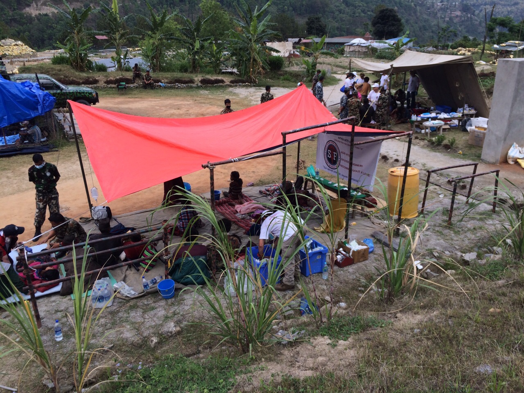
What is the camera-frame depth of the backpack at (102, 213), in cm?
620.7
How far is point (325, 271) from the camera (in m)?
5.234
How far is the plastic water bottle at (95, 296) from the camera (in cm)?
455.9
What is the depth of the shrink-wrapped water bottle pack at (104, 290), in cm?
460.2
